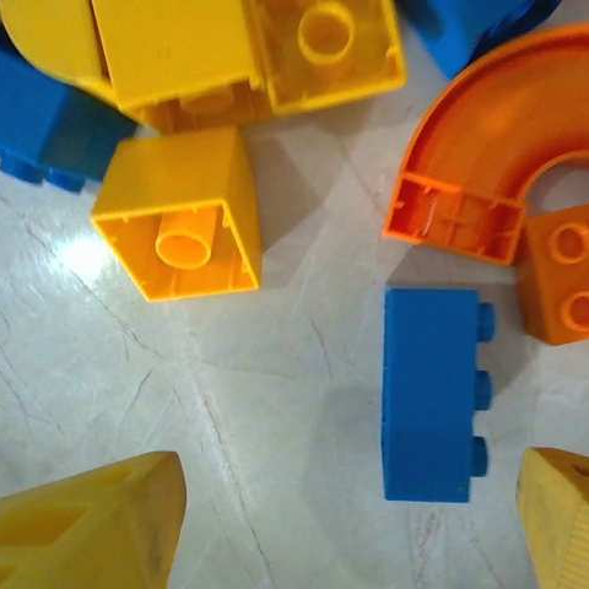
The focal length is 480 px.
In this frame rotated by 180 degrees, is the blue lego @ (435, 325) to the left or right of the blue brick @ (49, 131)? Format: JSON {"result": "left"}
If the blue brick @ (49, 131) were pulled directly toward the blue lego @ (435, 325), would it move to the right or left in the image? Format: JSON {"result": "right"}
